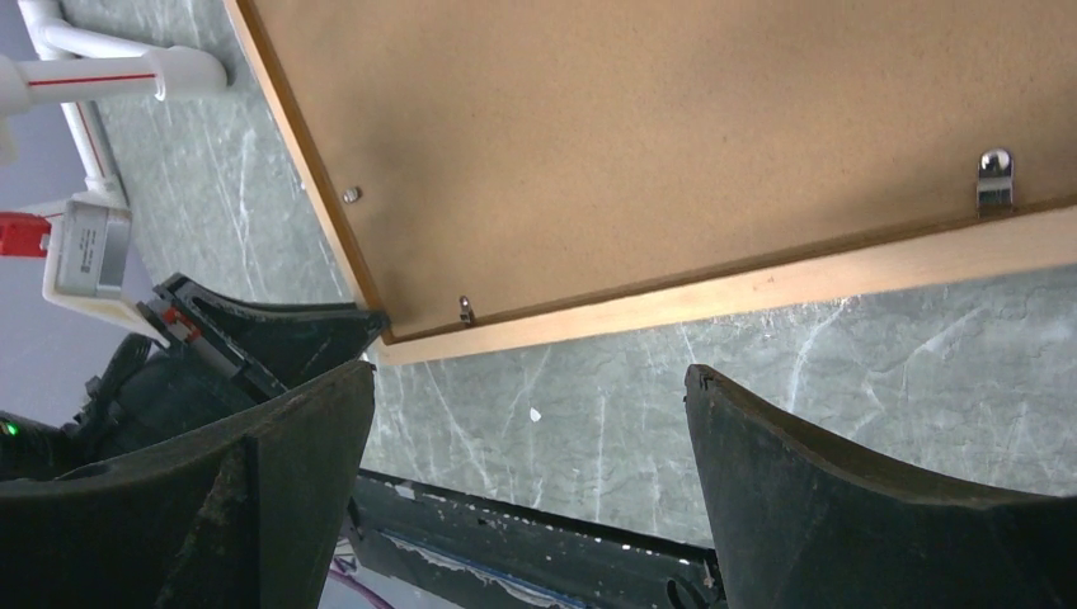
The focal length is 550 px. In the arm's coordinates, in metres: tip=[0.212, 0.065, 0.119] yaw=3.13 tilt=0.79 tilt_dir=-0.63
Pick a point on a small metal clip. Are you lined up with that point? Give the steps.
Small metal clip: pixel (996, 161)
Going straight down, the gripper lands at: (697, 262)
Error right in the picture ≈ 0.083 m
Error up in the picture ≈ 0.050 m
Picture right, in the arm's axes = (cos(yaw), sin(yaw)) = (cos(3.13), sin(3.13)) = (-1.000, 0.012)
Picture up, in the arm's axes = (-sin(yaw), cos(yaw)) = (-0.012, -1.000)
Move = error right × picture right + error up × picture up = 0.083 × (-1.000, 0.012) + 0.050 × (-0.012, -1.000) = (-0.084, -0.049) m
Goal = tip + move = (0.212, 0.065) + (-0.084, -0.049) = (0.128, 0.016) m
Length of the move = √((-0.084)² + (-0.049)²) = 0.097 m
Lined up (within 0.02 m)? 0.097 ≥ 0.02, so no
